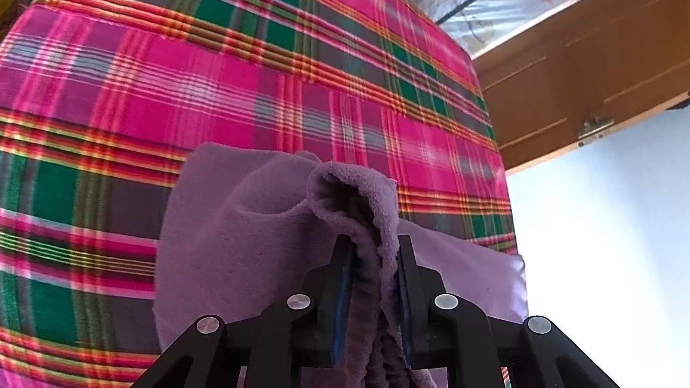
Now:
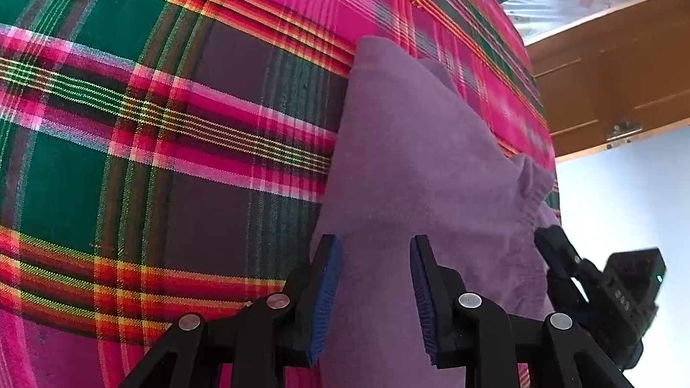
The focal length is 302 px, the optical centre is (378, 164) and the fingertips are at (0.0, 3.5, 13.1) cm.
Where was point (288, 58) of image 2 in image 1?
[170, 193]
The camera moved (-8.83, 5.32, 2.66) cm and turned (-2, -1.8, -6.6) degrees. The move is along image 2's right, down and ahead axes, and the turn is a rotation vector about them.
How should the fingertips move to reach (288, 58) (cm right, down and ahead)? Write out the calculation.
Match in image 1: (170, 193)
Lens distortion: too large to triangulate
Depth: about 14.6 cm
Right of the camera: about -4.7 cm
Down from the camera: about -5.5 cm
Offset = (right, down, depth) - fingertips = (-4.7, -5.5, 14.6) - (0.0, 3.5, 13.1) = (-4.7, -9.0, 1.5) cm
Between the fingers? no
